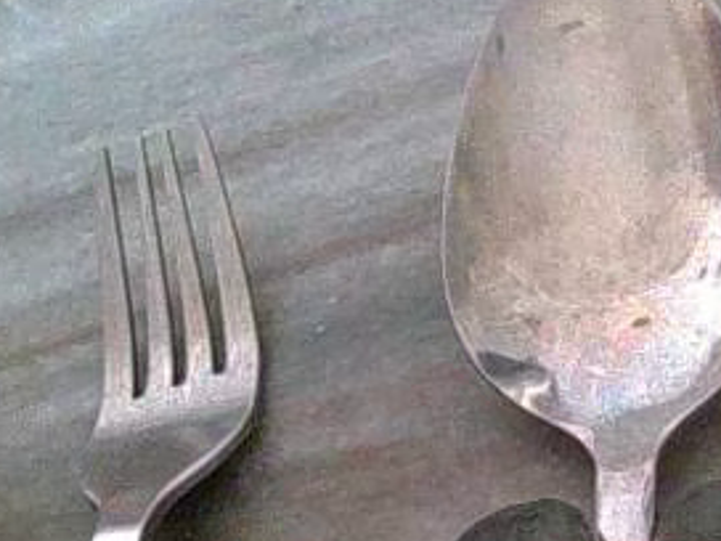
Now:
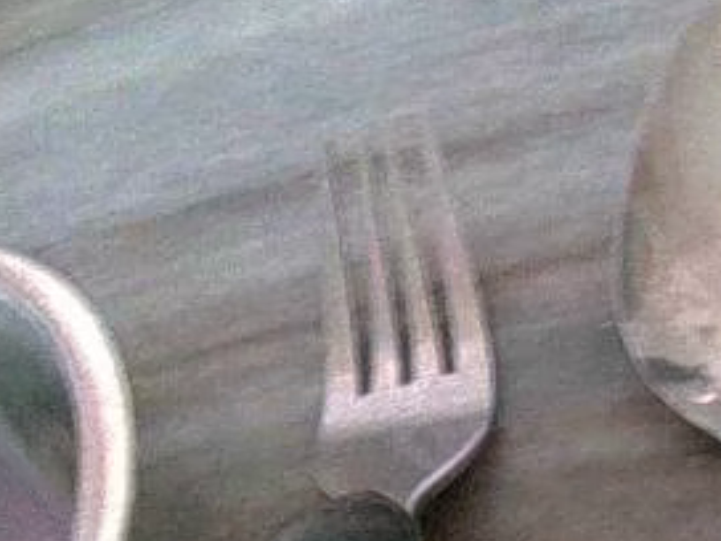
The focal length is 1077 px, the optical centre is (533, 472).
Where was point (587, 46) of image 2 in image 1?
[337, 53]
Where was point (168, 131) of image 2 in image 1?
out of view
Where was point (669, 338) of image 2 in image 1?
moved
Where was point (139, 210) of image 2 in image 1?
out of view
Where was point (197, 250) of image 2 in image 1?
out of view
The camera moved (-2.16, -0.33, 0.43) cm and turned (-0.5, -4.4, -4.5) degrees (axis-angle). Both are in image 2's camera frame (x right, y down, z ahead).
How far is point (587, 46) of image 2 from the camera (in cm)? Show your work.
Same point in image 1: (337, 53)
Lens distortion: small
Corrected for the turn = (337, 53) rotated by (0.5, 4.4, 4.5) degrees = (454, 36)
Disparity in x = 454 - 587 = -133 px
Pixels from centre = 454 - 533 = -79 px
Depth = (focal length * move right - pixels from centre * move ahead) / disparity = (1077 * (-2.16) - (-79) * 0.43) / (-133) = (-2326.32 - (-33.97)) / (-133) = -2292.35 / (-133) = 17.2 cm
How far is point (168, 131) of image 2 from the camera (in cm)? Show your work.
Same point in image 1: out of view, so can't triangulate
Depth ≈ 19.7 cm
